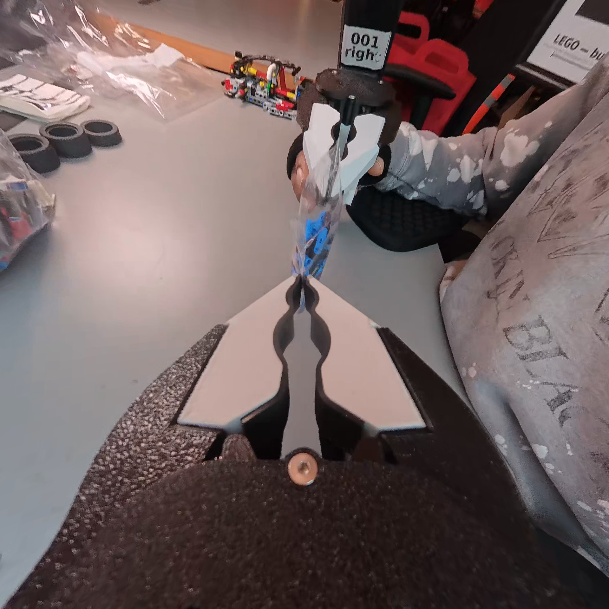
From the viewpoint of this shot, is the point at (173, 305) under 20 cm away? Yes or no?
No
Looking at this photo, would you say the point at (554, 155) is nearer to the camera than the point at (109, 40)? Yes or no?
Yes
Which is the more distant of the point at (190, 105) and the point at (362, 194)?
point at (190, 105)
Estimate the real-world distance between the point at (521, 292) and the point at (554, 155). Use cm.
15.7
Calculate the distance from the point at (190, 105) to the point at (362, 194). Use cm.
33.9
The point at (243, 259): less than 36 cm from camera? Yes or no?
Yes
